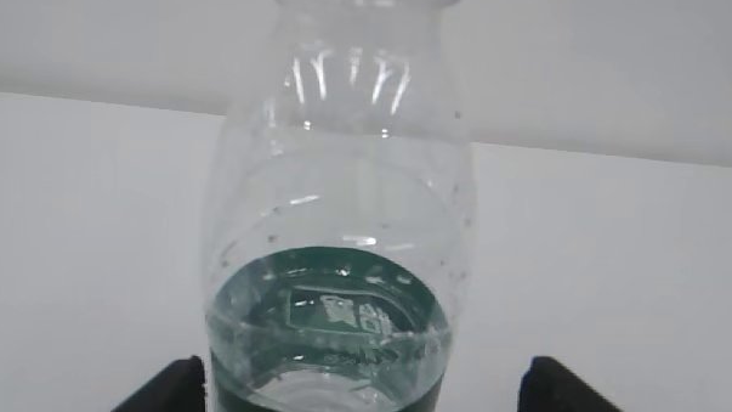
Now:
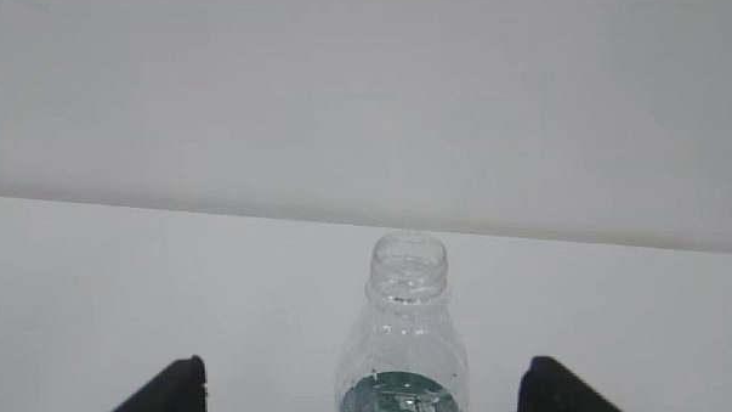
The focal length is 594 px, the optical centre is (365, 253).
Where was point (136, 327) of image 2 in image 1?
out of view
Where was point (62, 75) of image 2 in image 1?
out of view
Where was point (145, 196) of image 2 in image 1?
out of view
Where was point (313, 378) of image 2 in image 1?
[192, 300]
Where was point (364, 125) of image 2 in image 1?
out of view
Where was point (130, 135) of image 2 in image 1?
out of view
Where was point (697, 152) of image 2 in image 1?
[704, 34]
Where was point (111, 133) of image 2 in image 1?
out of view
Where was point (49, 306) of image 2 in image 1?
out of view
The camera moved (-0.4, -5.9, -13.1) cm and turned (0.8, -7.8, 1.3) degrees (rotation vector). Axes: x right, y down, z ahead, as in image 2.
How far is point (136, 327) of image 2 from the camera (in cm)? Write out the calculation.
Same point in image 1: out of view, so can't triangulate
Estimated depth ≈ 44.3 cm
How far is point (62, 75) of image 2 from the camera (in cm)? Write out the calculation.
Same point in image 1: out of view, so can't triangulate
Estimated depth ≈ 51.5 cm
